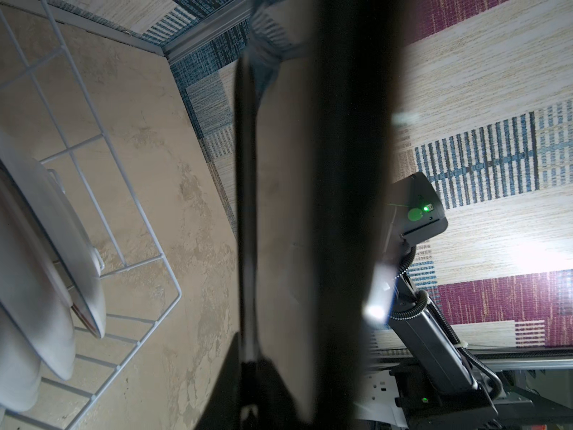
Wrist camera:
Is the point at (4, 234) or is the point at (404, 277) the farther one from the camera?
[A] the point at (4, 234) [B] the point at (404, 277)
B
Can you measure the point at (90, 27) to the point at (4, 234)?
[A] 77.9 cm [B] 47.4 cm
B
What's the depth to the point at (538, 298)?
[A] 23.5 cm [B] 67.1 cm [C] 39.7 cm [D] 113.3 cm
B
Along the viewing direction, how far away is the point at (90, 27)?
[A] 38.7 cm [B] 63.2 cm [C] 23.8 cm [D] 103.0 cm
A
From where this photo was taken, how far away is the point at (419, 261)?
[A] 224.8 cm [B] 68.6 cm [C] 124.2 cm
B
